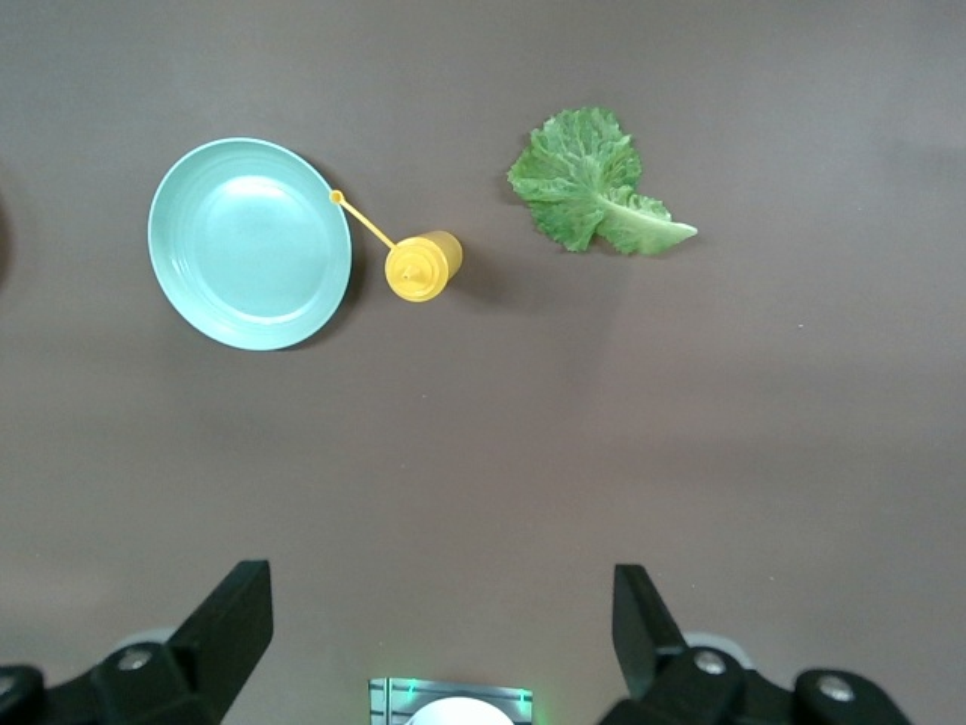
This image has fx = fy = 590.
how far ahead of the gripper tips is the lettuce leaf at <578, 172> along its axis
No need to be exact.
39 centimetres
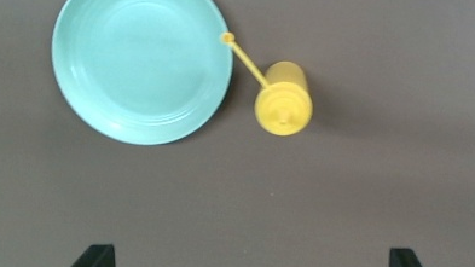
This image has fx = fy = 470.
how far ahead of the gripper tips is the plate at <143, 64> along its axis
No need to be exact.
38 centimetres
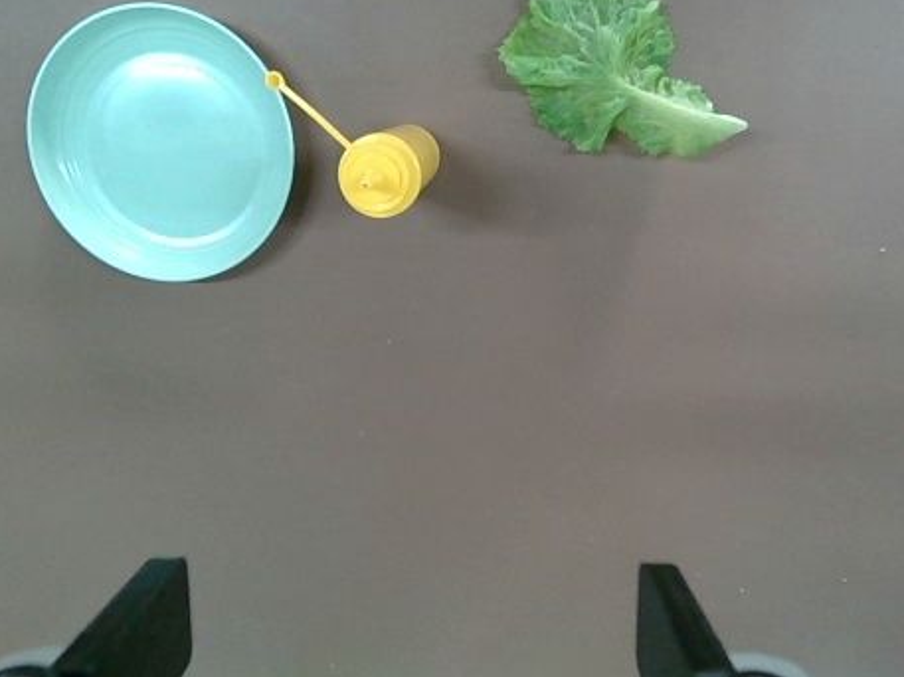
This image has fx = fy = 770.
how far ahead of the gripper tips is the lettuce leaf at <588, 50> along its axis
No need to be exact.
39 centimetres
